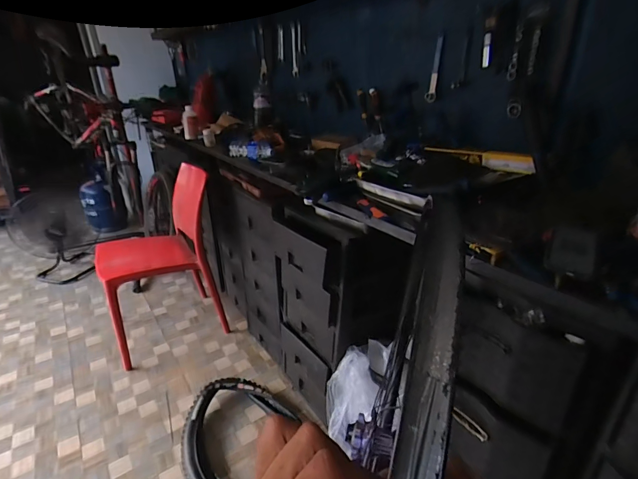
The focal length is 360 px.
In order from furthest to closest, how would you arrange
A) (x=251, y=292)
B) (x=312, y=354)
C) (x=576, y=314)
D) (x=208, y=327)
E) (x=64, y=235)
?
(x=64, y=235) → (x=208, y=327) → (x=251, y=292) → (x=312, y=354) → (x=576, y=314)

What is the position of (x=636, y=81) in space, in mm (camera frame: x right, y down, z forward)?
(591, -293, 680)

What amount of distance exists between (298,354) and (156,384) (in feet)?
2.150

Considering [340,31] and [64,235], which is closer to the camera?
[340,31]

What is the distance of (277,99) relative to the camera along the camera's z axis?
5.969ft

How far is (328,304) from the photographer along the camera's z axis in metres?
1.118

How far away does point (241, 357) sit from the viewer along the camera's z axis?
1.691 metres

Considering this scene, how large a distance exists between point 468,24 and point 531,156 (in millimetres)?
414

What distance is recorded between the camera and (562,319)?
22.51 inches

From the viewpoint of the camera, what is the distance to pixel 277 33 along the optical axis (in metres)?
1.669

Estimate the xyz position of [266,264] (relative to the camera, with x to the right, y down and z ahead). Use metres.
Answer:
(-0.212, 0.100, 1.467)

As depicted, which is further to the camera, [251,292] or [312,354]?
[251,292]

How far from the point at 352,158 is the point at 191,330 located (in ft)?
4.406

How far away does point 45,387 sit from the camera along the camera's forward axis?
1.535 m

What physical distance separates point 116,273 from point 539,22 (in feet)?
5.699

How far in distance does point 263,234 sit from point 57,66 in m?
1.672

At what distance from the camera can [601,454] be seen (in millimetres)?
574

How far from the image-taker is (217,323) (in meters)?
1.909

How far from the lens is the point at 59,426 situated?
137.1cm

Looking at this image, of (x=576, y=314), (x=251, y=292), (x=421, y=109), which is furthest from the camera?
(x=251, y=292)

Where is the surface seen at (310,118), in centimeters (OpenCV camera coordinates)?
(-3.7, -54.6, 165.7)

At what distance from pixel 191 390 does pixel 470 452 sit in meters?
1.158

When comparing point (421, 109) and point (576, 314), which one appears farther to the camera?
point (421, 109)
